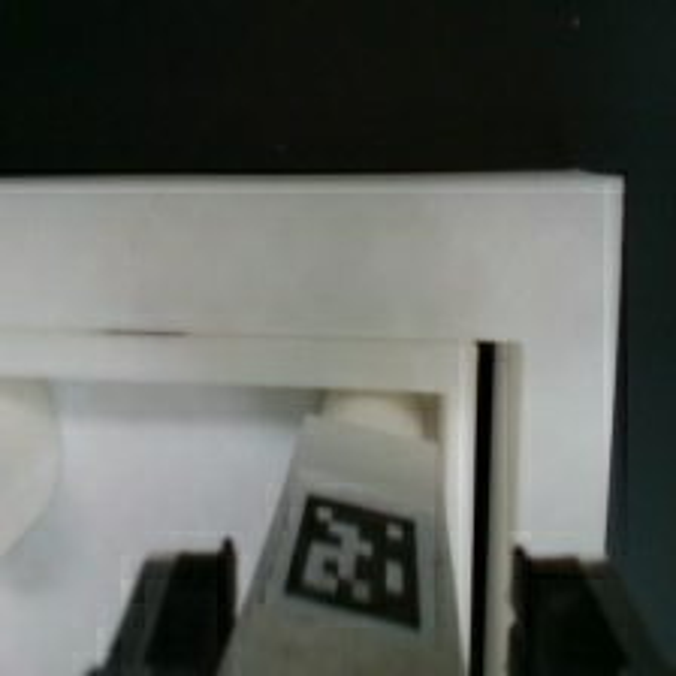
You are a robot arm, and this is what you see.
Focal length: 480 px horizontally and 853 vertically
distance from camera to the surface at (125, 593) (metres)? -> 0.153m
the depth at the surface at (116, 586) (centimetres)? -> 15.3cm
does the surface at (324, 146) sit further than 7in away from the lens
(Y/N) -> N
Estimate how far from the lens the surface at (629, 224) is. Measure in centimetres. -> 12.6cm
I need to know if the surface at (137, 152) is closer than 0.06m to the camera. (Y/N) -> N
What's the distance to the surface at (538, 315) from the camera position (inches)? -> 4.1in
